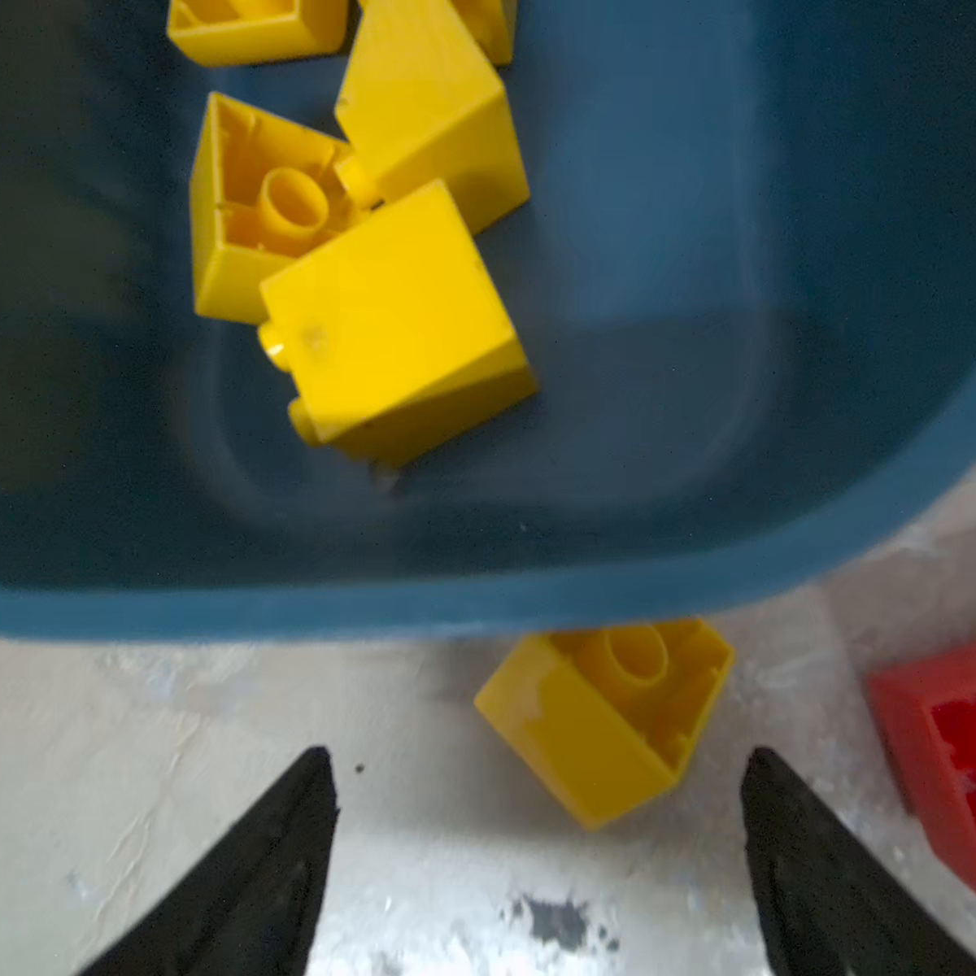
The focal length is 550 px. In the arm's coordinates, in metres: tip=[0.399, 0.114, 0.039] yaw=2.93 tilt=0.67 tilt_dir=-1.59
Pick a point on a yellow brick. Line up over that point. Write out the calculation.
Yellow brick: pixel (603, 718)
Going straight down, the gripper lands at: (537, 786)
Error right in the image ≈ 0.012 m
Error up in the image ≈ 0.014 m
Image right, in the arm's axes = (cos(yaw), sin(yaw)) = (cos(2.93), sin(2.93)) = (-0.978, 0.210)
Image up, in the arm's axes = (-sin(yaw), cos(yaw)) = (-0.210, -0.978)
Move = error right · image right + error up · image up = 0.012 · (-0.978, 0.210) + 0.014 · (-0.210, -0.978) = (-0.015, -0.011) m
New position = tip + move = (0.399, 0.114) + (-0.015, -0.011) = (0.384, 0.103) m
Distance to move = √((-0.015)² + (-0.011)²) = 0.019 m
Lined up to begin with (within 0.02 m)? 0.019 < 0.02, so yes
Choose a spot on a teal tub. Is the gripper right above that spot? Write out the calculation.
Teal tub: pixel (359, 592)
Going straight down, the gripper lands at: (537, 786)
Error right in the image ≈ -0.011 m
Error up in the image ≈ 0.032 m
Image right, in the arm's axes = (cos(yaw), sin(yaw)) = (cos(2.93), sin(2.93)) = (-0.978, 0.210)
Image up, in the arm's axes = (-sin(yaw), cos(yaw)) = (-0.210, -0.978)
Move = error right · image right + error up · image up = -0.011 · (-0.978, 0.210) + 0.032 · (-0.210, -0.978) = (0.004, -0.034) m
New position = tip + move = (0.399, 0.114) + (0.004, -0.034) = (0.403, 0.080) m
Distance to move = √(0.004² + (-0.034)²) = 0.034 m
Lined up (within 0.02 m)? 0.034 ≥ 0.02, so no
